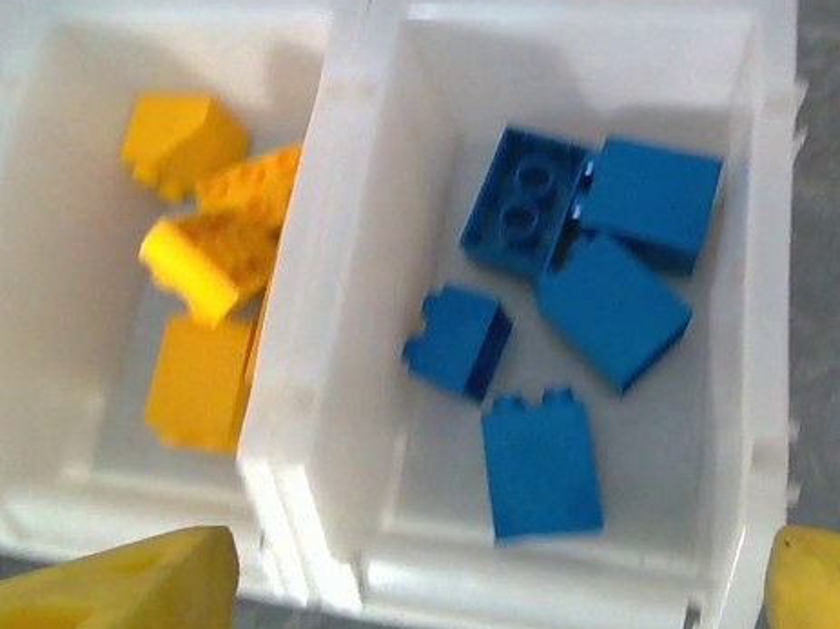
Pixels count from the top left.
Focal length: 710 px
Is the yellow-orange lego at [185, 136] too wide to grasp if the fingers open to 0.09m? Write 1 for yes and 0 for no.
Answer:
0
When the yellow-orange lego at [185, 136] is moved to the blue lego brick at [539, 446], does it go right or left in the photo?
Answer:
right
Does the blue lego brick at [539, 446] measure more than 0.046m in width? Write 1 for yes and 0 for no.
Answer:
0
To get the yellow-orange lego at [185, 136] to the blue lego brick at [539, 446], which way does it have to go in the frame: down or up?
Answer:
down
